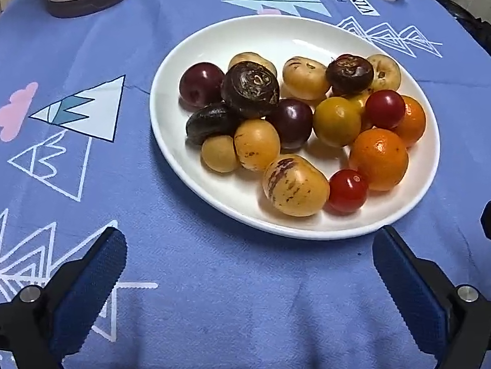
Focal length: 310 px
Q: Which way, left or right in the camera's view, would the speckled yellow melon-like fruit at pixel 296,185 move if kicked on the side turned toward the large orange mandarin at pixel 378,159?
A: left
Q: If the wrinkled brown passion fruit at pixel 250,89 slid steadily rightward across the picture while the bigger red tomato at pixel 385,109 stayed put, would their side-to-side gap shrink at first?
A: yes
Q: Which of the speckled yellow melon-like fruit at pixel 296,185 or the bigger red tomato at pixel 385,109 does not have the other one to its right, from the camera's view?
A: the bigger red tomato
Q: Which side of the image has the small red cherry tomato at pixel 347,191 in it, right or left?
A: right
Q: To push the wrinkled brown passion fruit at pixel 250,89 away from the small red cherry tomato at pixel 347,191, should I put my hand on the left or right side of the wrinkled brown passion fruit at pixel 250,89, as seen from the camera?
A: right
